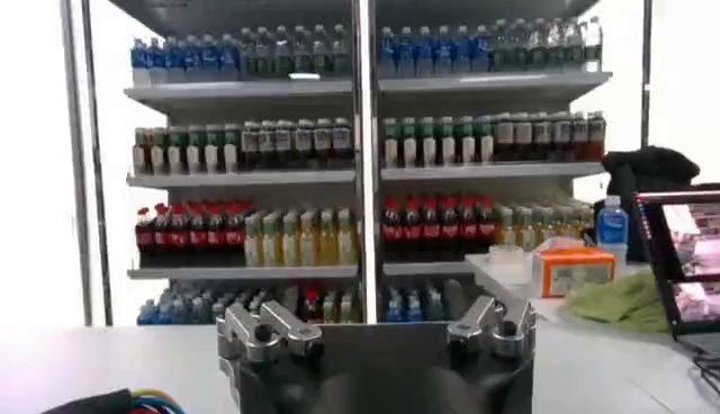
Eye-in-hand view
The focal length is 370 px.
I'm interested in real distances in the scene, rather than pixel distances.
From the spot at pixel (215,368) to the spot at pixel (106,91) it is 6.8 ft.
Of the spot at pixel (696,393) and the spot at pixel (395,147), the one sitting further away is the spot at pixel (395,147).
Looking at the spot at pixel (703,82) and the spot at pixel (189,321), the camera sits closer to the spot at pixel (189,321).
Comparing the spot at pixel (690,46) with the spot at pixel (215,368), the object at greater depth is the spot at pixel (690,46).
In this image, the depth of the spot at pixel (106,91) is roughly 6.5 ft.
